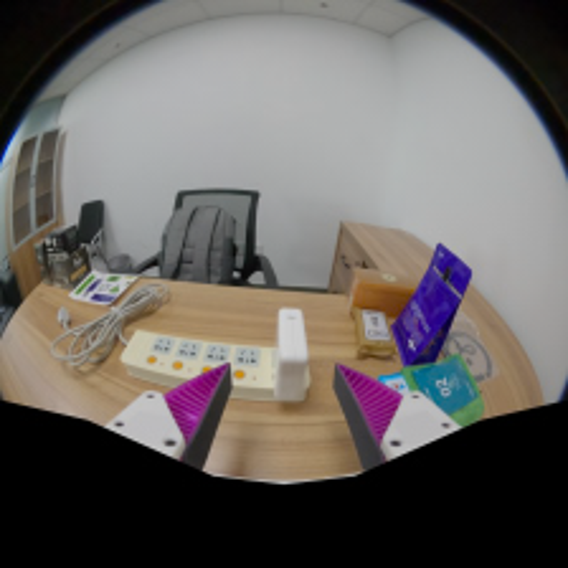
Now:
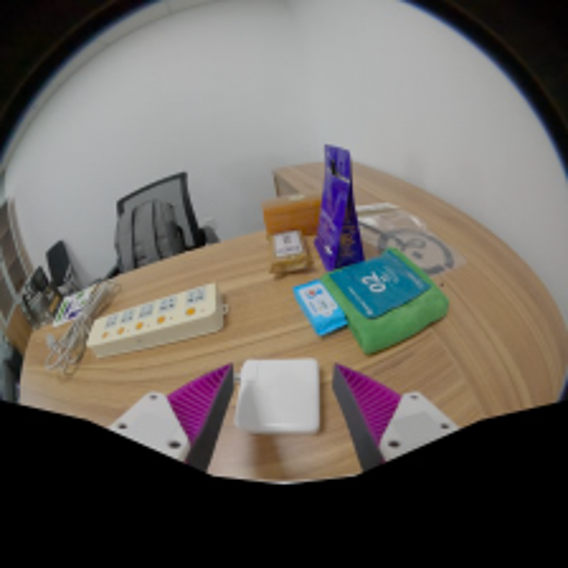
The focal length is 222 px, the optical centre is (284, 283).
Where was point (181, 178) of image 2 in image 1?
[253, 197]
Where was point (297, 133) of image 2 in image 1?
[369, 189]
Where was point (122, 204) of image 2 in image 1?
[183, 197]
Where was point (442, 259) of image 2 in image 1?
[484, 368]
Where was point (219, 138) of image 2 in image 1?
[295, 168]
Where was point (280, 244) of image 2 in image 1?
[368, 324]
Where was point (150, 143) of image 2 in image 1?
[227, 145]
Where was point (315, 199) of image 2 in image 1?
[407, 287]
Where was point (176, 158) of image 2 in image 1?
[247, 171]
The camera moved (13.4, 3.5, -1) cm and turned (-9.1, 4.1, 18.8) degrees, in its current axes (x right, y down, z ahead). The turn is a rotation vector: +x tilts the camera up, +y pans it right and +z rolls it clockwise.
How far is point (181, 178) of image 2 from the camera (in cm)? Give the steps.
Match in image 1: (253, 197)
Lens distortion: too large to triangulate
Depth ≈ 87.6 cm
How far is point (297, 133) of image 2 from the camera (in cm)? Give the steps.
Match in image 1: (369, 189)
Lens distortion: too large to triangulate
Depth ≈ 131.3 cm
